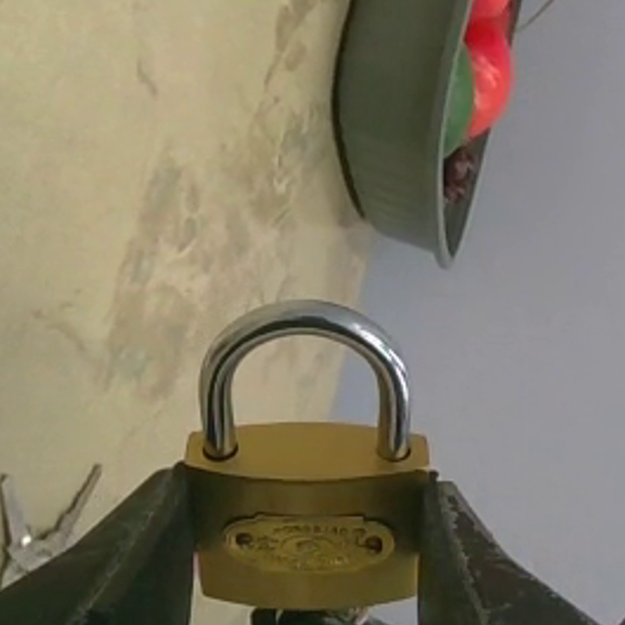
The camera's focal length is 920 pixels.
**To grasp the brass padlock, what opening width is needed? I need it in centimeters.**
~3.7 cm

**What's the camera's distance to the brass padlock? I need it in centimeters.**
~13.8 cm

